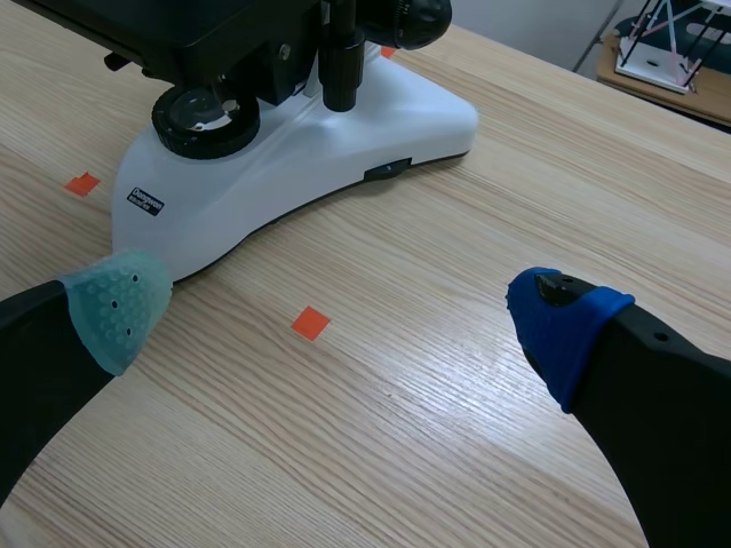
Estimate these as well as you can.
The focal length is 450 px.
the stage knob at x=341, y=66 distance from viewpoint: 10 inches
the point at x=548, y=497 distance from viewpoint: 10 inches
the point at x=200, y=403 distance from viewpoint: 11 inches
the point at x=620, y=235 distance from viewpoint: 14 inches
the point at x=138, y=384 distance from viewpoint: 11 inches
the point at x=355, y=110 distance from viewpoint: 13 inches
